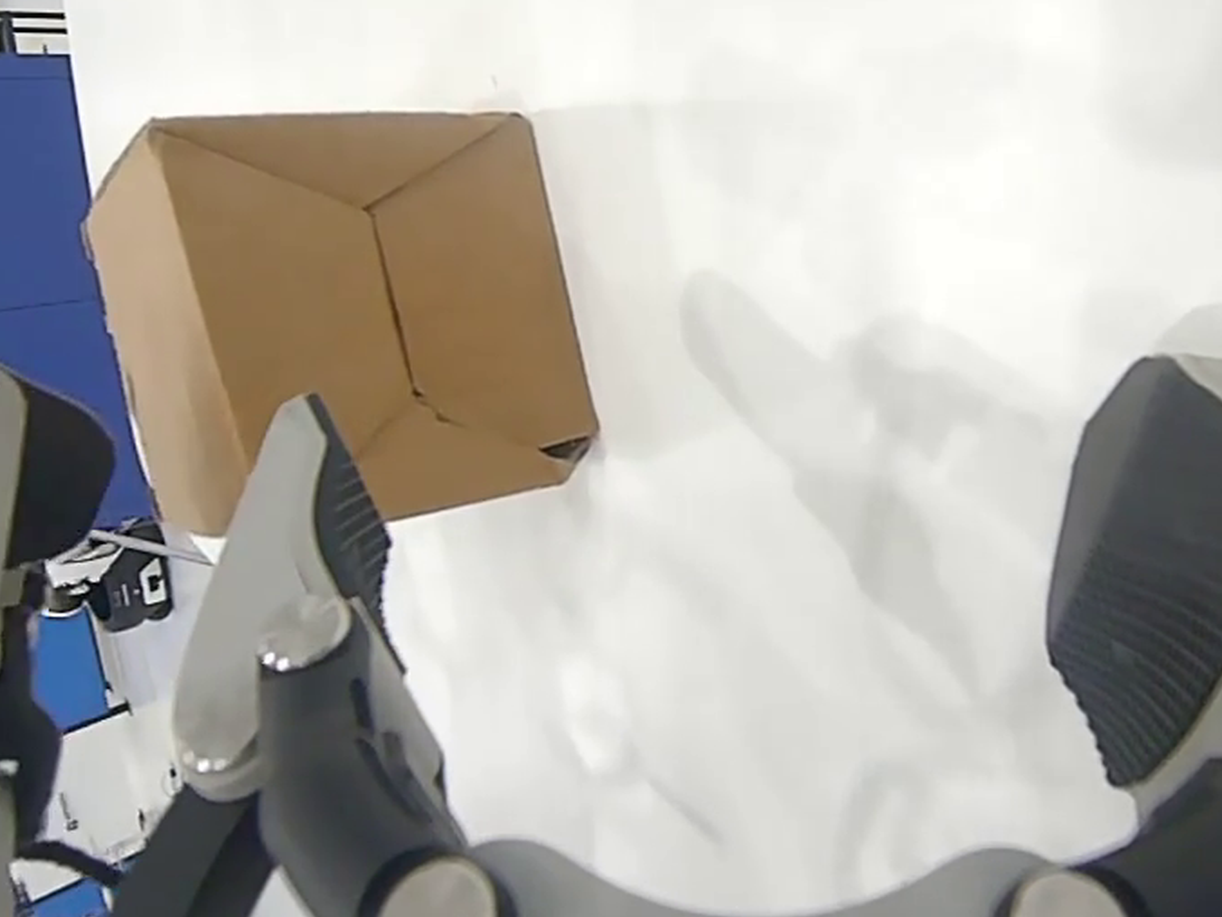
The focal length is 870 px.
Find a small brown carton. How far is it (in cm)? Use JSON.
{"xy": [355, 304], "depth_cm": 16.8}
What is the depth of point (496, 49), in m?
0.214
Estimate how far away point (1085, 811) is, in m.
0.137
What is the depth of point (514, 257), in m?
0.194
